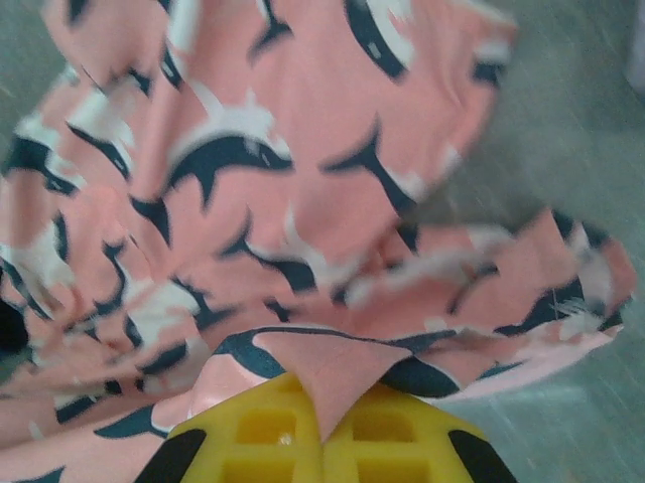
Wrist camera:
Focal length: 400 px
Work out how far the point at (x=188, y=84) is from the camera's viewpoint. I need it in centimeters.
Roughly 29.7 centimeters
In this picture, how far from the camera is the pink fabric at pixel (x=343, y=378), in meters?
Roughly 0.078 meters
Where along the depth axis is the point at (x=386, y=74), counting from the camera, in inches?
Roughly 9.7 inches
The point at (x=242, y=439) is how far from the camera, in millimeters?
Roughly 67 millimeters
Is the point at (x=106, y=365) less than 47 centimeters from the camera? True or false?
True
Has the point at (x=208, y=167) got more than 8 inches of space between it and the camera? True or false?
True
